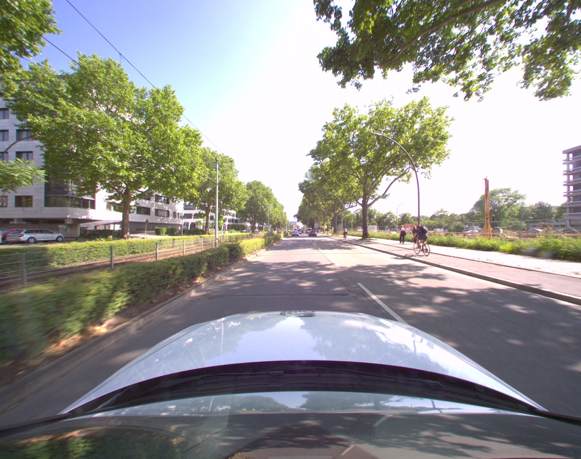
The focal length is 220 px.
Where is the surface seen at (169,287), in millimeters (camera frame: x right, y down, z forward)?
(-2765, 1293, 4796)

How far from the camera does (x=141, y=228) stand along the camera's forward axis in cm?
4739

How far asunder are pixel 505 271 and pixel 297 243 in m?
19.1

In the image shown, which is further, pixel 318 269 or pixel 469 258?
pixel 469 258

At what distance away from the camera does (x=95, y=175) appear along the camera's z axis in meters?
22.3

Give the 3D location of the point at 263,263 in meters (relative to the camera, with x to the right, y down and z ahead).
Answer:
(-1.49, 1.63, 10.24)

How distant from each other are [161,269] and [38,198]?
4486 centimetres

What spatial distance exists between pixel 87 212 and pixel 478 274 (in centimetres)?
4823

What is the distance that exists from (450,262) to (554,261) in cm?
394

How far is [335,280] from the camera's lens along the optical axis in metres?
6.68

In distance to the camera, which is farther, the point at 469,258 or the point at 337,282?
the point at 469,258

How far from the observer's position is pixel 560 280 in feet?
19.9

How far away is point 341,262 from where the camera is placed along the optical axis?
394 inches

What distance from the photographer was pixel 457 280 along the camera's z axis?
6.71 m

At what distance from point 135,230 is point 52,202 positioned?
12.6m

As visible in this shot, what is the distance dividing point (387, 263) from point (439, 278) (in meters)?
3.36

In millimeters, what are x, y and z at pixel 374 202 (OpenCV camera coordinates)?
(10509, -3317, 28689)

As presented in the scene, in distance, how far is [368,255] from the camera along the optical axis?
1350 centimetres

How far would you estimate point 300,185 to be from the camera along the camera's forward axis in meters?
54.4

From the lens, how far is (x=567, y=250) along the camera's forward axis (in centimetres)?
938

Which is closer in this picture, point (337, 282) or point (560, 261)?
point (337, 282)

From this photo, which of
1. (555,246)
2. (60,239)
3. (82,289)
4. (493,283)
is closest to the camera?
(82,289)

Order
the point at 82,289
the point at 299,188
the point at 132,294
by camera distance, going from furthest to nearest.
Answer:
the point at 299,188 → the point at 132,294 → the point at 82,289
